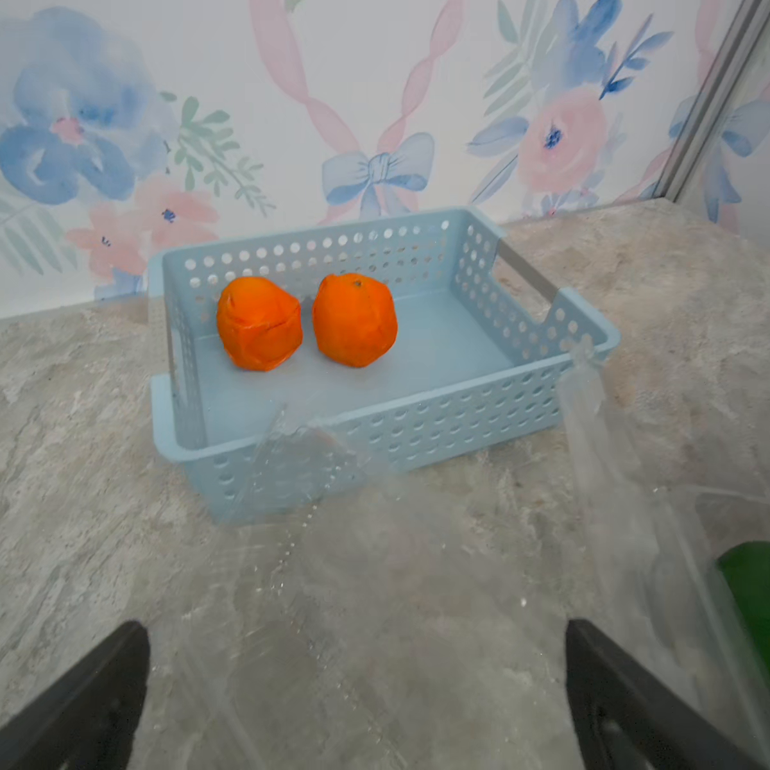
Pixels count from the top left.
**Question:** What displacement of the orange at (352, 308), in camera-frame left/right, up/down and forward/back, would make it coincide with the light-blue basket at (459, 391)? In inches, please. Positive means right and up and forward. Format: JSON
**Answer:** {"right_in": 2.6, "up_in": -2.4, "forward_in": -3.4}

**Question:** Is the orange at (352, 308) over 1 in wide? Format: JSON
**Answer:** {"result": true}

